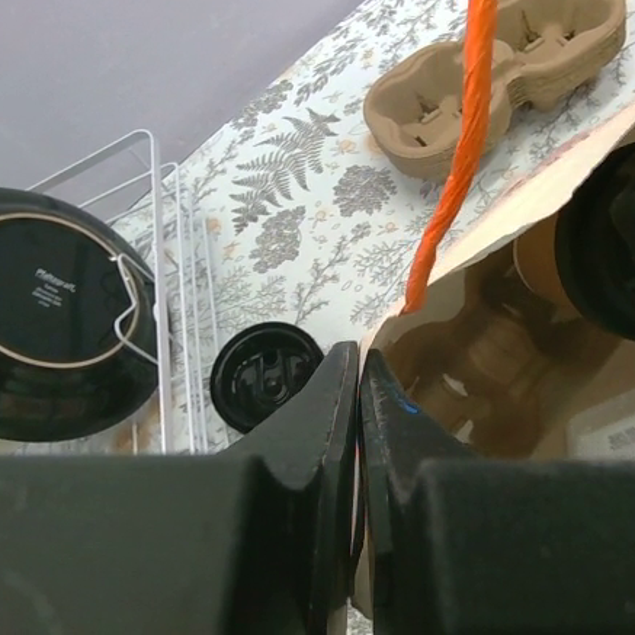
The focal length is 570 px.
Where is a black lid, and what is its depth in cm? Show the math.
Pixel: (269, 359)
Opposite edges: (214, 406), (305, 333)
Size in pixels = √((305 - 214)² + (406 - 333)²) = 117 px
Physical size ≈ 8.7 cm
Distance from the camera = focal length × physical size / size in pixels = 570 × 8.7 / 117 = 42.4 cm
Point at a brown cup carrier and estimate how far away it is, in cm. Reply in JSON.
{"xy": [560, 16], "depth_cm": 47.6}
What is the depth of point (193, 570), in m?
0.029
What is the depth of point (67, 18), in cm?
50.3
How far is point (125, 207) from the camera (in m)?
0.641
